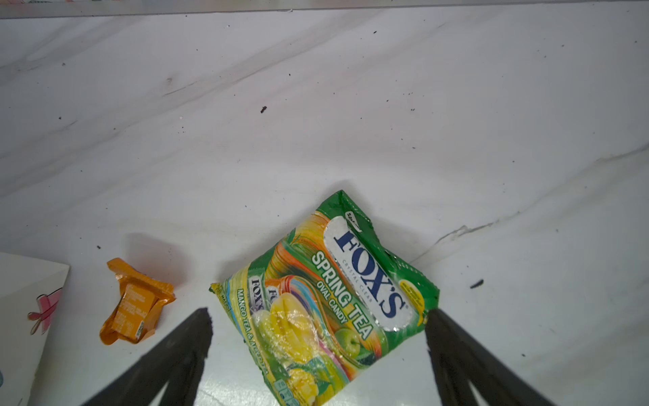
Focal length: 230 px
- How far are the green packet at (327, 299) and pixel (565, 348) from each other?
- 20.5 cm
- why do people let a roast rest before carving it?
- resting helps the meat hold on to its juices when it's cut.
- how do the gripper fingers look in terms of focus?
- they look dark and blurry compared with the rest of the photo.
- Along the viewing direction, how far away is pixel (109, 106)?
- 25.3 cm
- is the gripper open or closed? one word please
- open
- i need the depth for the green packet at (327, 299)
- 18.2 cm
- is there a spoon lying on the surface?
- no, there isn't
